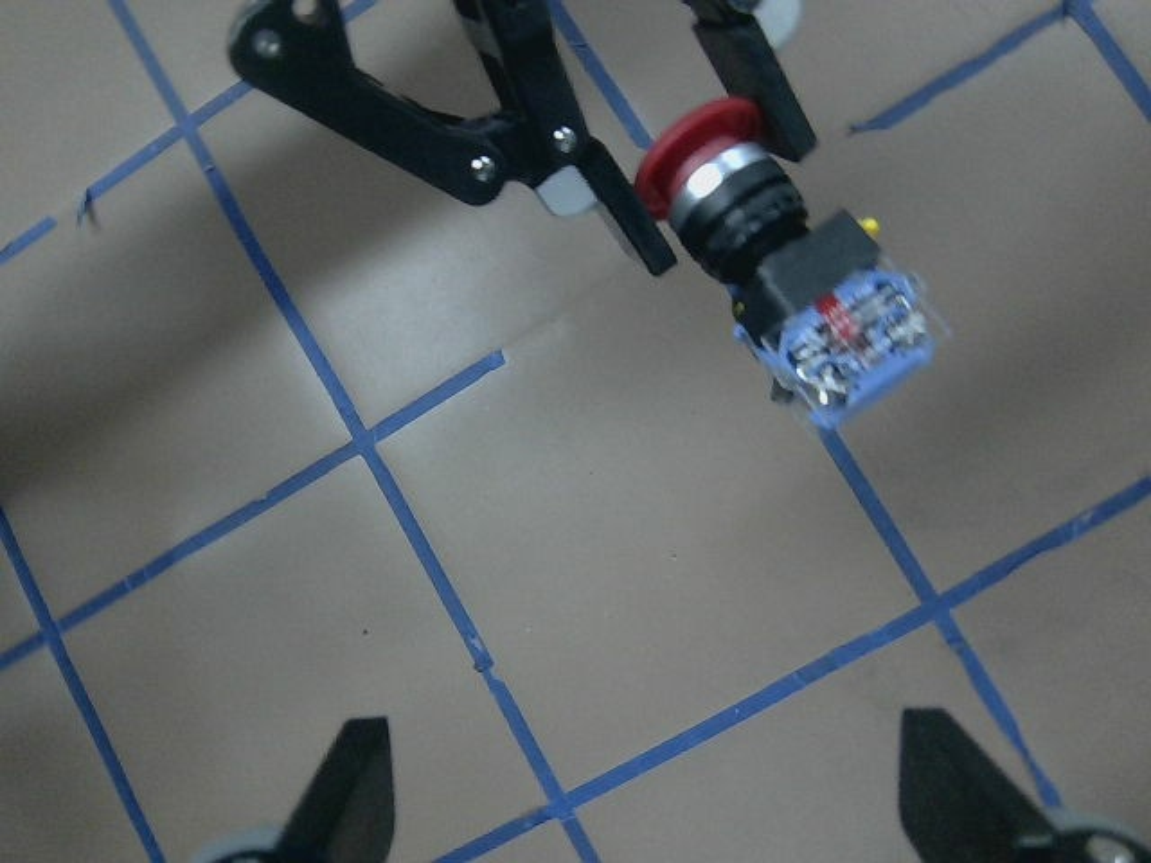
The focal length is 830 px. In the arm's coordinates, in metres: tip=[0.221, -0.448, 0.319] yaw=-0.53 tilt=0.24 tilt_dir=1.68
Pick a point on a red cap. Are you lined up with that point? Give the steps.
Red cap: at (722, 124)
Where the gripper would land: (685, 586)
Gap right in the picture ≈ 0.023 m
Gap up in the picture ≈ 0.172 m
Picture right, in the arm's axes = (cos(yaw), sin(yaw)) = (cos(-0.53), sin(-0.53)) = (0.863, -0.506)
Picture up, in the arm's axes = (-sin(yaw), cos(yaw)) = (0.506, 0.863)
Move = gap right * picture right + gap up * picture up = 0.023 * (0.863, -0.506) + 0.172 * (0.506, 0.863) = (0.107, 0.137) m
New position = tip + move = (0.221, -0.448) + (0.107, 0.137) = (0.328, -0.311) m
Distance to move = sqrt(0.107^2 + 0.137^2) = 0.174 m
Lined up (within 0.02 m)? 0.174 >= 0.02, so no
